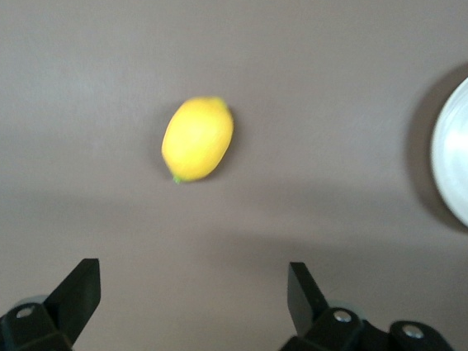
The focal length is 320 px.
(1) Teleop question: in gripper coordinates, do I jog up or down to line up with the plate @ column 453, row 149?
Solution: Up
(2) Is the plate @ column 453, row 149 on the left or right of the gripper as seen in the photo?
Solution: Right
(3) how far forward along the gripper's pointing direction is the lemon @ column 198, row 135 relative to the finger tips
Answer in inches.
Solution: 5.2 inches
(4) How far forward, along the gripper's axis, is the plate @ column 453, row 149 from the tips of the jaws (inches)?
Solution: 7.1 inches
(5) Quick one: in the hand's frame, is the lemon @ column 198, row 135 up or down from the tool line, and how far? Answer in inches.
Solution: 2.7 inches up
